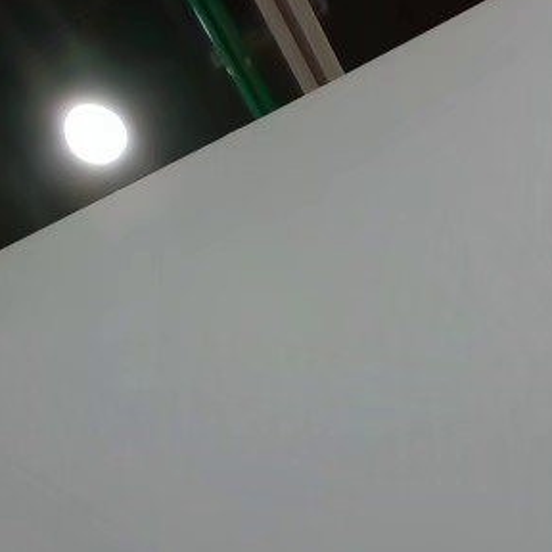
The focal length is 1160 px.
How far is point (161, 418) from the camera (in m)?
0.893
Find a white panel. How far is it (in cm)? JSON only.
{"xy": [393, 472], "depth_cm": 72.3}
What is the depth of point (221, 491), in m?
0.785
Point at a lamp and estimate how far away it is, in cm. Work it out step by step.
Pixel: (96, 133)
Edge pixels: (64, 135), (127, 135)
Size in pixels = 127 - 64 = 63 px
True size ≈ 20.7 cm
Distance = focal length × true size / size in pixels = 1160 × 20.7 / 63 = 381.1 cm
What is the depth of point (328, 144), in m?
1.172
